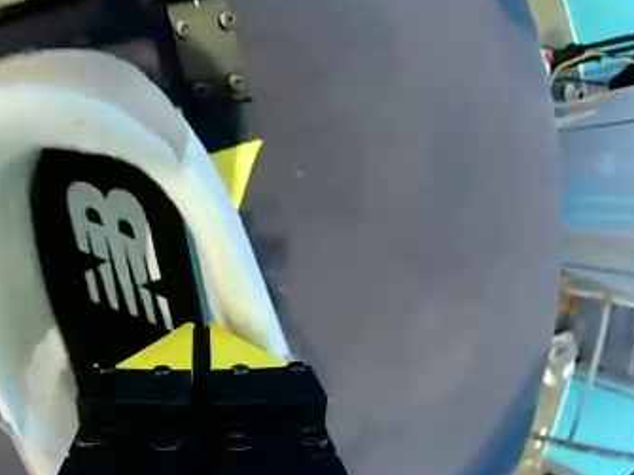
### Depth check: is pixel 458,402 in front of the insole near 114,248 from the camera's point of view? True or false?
false

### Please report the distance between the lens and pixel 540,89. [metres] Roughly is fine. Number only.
0.28

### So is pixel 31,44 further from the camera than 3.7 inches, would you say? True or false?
true

